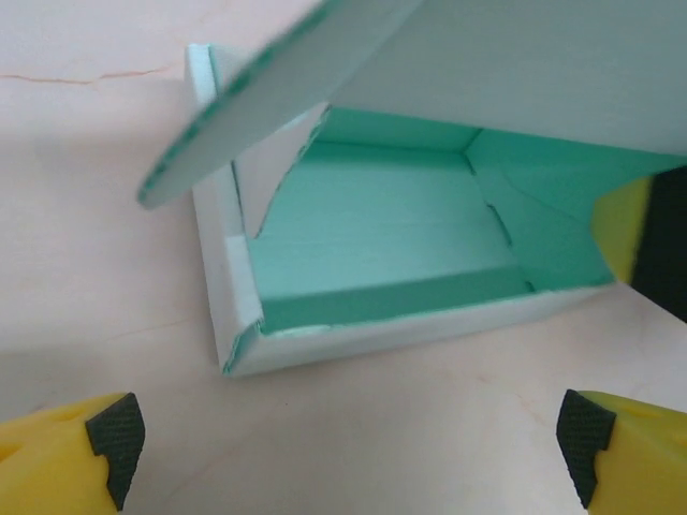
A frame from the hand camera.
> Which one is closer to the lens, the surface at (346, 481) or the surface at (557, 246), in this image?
the surface at (346, 481)
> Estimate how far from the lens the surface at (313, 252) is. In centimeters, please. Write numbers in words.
seventeen centimetres
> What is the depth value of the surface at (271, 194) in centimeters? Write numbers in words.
ten centimetres
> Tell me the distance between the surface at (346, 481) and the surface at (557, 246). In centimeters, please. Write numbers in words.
thirteen centimetres
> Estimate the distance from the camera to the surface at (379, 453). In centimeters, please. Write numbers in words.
fourteen centimetres
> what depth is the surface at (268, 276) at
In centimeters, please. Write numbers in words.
sixteen centimetres
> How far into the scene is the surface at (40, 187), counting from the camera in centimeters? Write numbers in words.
fifteen centimetres
